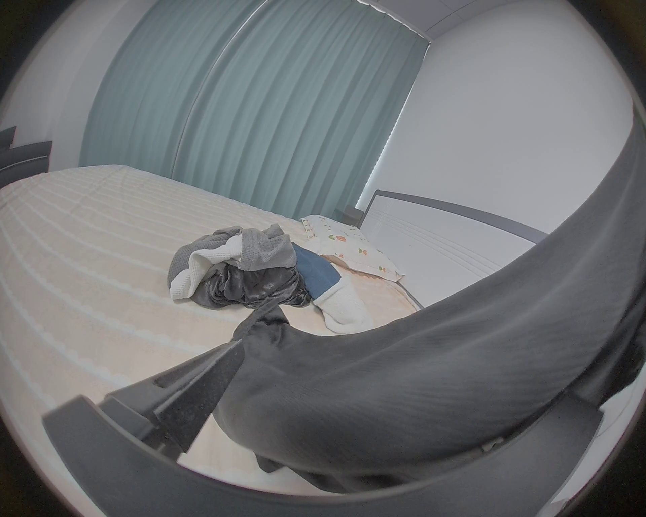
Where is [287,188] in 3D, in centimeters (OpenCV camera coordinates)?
(-30.6, -60.6, 145.0)

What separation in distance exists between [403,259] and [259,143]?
1.399m

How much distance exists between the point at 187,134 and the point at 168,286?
5.381 ft

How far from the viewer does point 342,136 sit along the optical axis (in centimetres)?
134.1

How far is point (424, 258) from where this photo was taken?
0.686 meters

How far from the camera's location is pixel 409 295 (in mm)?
699

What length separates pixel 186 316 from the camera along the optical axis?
0.229 m

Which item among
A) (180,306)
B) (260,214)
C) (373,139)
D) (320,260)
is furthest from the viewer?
(373,139)

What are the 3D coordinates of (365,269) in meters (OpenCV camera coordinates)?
(0.188, 0.046, 0.748)

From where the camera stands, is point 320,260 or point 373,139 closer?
point 320,260

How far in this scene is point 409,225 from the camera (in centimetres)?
82.9

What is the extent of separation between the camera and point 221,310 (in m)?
0.279

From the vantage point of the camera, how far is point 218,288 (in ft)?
0.852

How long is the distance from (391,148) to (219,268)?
5.148 feet

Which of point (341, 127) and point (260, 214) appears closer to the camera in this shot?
point (260, 214)

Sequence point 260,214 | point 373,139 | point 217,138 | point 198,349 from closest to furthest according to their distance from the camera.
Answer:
1. point 198,349
2. point 260,214
3. point 217,138
4. point 373,139

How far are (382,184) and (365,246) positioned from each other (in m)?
0.742

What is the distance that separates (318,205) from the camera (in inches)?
62.78

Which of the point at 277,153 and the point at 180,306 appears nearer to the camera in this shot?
the point at 180,306

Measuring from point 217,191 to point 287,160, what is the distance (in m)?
0.671

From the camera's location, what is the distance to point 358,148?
1.413 m

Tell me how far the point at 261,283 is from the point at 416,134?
1.383 m

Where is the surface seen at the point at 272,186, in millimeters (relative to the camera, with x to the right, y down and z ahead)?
(-431, -623, 1415)
